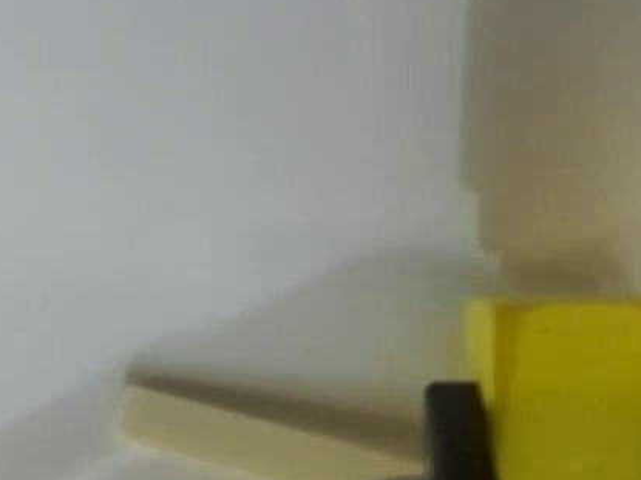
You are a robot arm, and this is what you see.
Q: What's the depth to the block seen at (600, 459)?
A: Around 15.3 centimeters
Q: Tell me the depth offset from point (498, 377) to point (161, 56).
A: Around 3.3 centimeters
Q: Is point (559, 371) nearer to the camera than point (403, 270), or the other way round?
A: Point (559, 371)
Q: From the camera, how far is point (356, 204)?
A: Around 19.0 centimeters
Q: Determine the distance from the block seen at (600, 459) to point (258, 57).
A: Around 8.4 centimeters
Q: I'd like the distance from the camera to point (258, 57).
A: Around 18.8 centimeters
